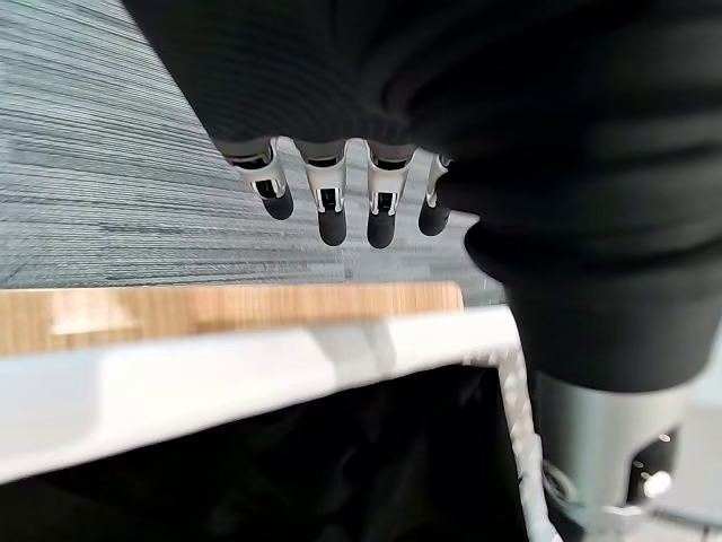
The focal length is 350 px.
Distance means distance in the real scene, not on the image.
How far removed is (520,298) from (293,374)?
0.095 m

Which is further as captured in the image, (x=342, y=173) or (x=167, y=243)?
(x=167, y=243)

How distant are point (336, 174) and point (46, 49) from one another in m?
0.593

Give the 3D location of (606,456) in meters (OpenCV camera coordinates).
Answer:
(0.042, 0.029, 0.062)

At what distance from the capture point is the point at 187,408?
0.112 metres

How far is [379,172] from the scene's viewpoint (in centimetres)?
13.9

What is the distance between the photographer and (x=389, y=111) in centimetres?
6.4

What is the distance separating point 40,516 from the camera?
11.4cm

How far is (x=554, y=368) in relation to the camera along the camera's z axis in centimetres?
6.3

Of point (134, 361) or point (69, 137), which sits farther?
point (69, 137)

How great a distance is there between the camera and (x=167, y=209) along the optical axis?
0.555m

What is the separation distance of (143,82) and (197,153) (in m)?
0.117

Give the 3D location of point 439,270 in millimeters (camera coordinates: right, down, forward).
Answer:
(213, -63, 1065)

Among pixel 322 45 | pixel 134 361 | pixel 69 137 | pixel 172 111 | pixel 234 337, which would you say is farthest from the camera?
pixel 172 111

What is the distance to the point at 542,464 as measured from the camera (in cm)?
7.1

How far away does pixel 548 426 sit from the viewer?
2.66 inches

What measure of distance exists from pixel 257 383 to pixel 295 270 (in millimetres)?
600

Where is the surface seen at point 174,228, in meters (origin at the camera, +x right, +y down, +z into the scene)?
(-0.308, -0.099, 0.560)

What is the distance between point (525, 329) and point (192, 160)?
0.650 metres

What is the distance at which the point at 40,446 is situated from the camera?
92 millimetres

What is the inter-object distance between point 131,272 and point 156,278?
1.29 inches

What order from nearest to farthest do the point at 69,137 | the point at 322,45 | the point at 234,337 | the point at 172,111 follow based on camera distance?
the point at 322,45
the point at 234,337
the point at 69,137
the point at 172,111
